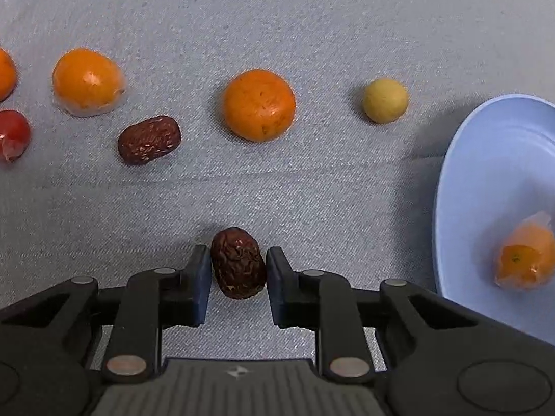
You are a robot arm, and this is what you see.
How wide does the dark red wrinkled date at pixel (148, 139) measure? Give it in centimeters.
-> 2.1 cm.
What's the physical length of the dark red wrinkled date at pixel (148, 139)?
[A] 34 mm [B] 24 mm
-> A
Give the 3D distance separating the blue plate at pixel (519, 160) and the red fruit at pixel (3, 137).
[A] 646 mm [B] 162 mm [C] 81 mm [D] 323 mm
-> D
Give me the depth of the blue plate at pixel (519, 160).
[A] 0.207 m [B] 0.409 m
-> A
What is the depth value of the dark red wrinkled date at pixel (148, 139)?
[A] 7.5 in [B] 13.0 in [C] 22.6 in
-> A
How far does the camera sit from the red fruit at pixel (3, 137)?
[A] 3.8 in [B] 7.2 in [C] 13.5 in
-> B
